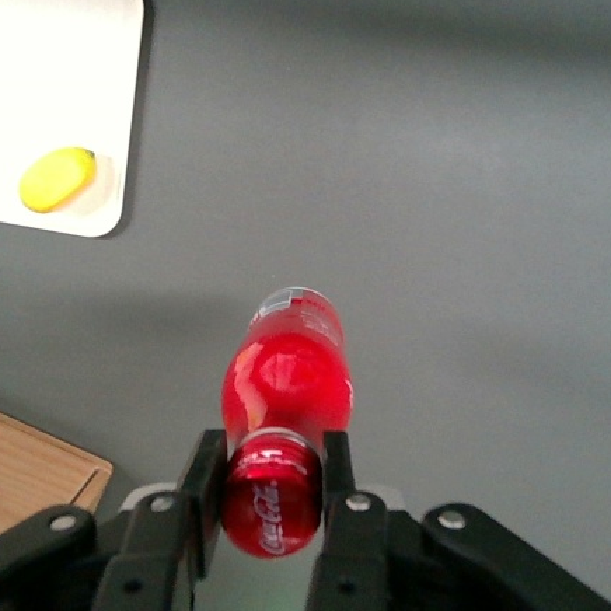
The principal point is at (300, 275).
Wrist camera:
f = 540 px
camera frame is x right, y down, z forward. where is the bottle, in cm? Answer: (-0.5, 3.6, 17.7)
